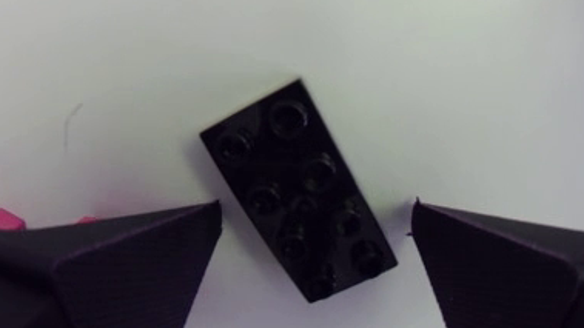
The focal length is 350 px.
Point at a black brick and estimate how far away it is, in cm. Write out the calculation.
Location: (301, 184)
Endpoints: (251, 223), (348, 171)
Apparent size = √((348 − 251)² + (223 − 171)²) = 110 px
Actual size ≈ 3.5 cm
Depth = focal length × actual size ÷ apparent size = 350 × 3.5 ÷ 110 = 11.1 cm
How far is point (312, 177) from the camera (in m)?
0.11
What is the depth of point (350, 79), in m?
0.11
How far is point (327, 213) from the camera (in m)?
0.11
